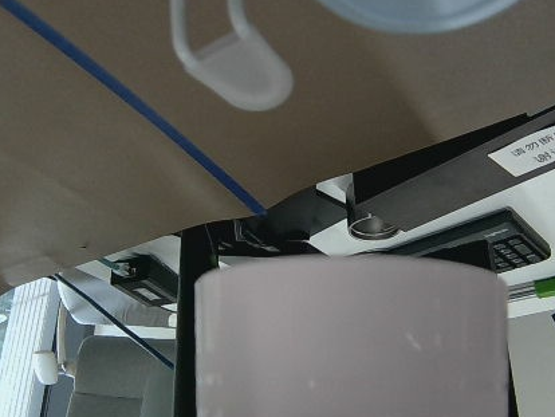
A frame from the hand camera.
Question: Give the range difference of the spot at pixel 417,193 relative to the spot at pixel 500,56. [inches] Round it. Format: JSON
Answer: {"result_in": 8}

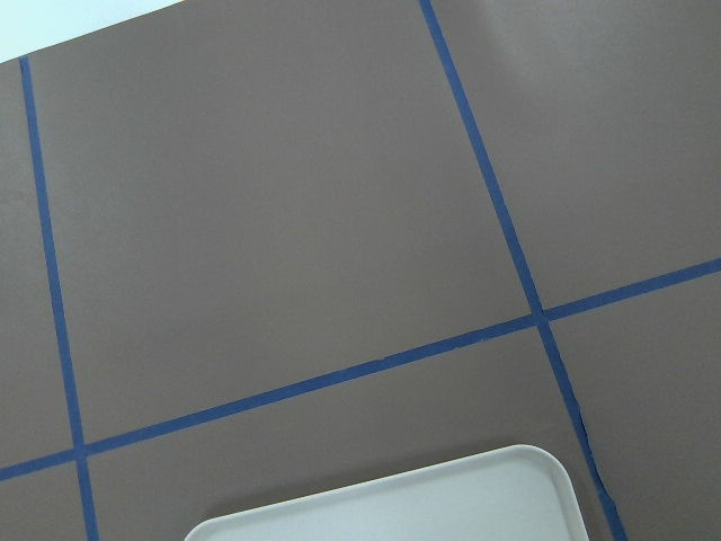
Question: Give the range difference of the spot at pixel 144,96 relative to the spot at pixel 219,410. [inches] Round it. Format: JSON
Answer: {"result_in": 3}

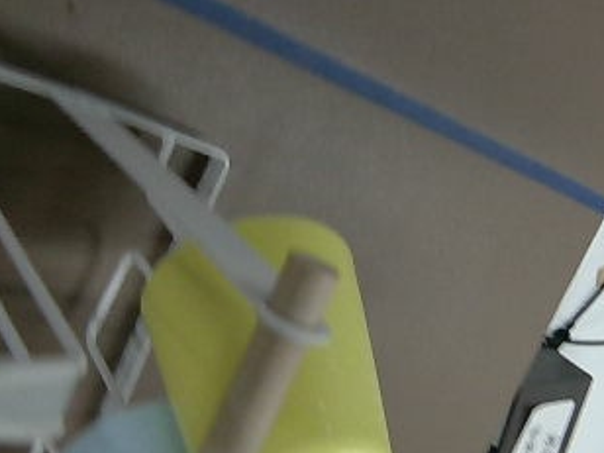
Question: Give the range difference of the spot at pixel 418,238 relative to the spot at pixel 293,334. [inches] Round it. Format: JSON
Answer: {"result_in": 10}

